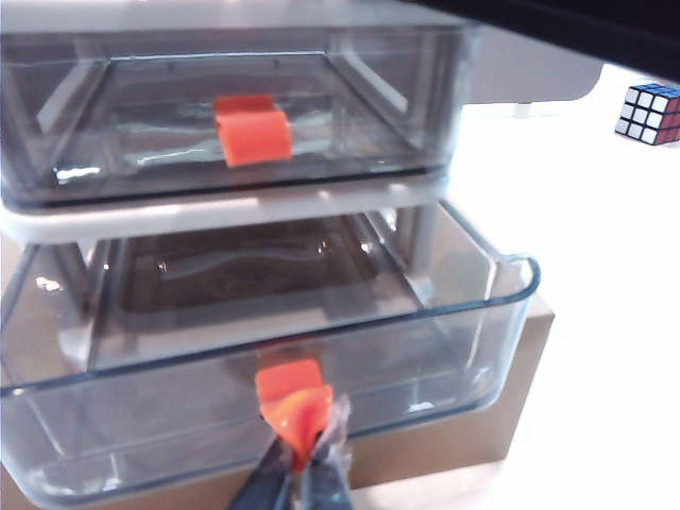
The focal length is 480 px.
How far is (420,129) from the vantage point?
14.0cm

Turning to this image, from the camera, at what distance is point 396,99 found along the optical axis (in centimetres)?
13.5

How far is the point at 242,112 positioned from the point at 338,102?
2.7 cm

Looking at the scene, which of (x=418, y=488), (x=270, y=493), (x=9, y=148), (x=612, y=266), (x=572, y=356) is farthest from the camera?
(x=612, y=266)

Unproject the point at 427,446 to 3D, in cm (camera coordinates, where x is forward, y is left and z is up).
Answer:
(21.4, -3.5, -8.4)

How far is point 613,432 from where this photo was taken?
25.3 centimetres

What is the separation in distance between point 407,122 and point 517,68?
56.3 cm

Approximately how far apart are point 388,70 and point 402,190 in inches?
1.33

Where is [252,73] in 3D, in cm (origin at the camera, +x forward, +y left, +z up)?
(12.3, 2.5, 4.7)

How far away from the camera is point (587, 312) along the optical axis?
336 mm

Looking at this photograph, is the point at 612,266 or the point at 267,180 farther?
the point at 612,266

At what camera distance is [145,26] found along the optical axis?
0.100 meters

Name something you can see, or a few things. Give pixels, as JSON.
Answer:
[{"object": "drawer", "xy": [250, 266]}]

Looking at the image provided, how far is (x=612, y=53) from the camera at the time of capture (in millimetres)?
81

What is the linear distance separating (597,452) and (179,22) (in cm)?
25.9

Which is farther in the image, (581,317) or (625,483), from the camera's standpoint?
(581,317)

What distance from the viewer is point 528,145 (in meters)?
0.623

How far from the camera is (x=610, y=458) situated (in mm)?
240
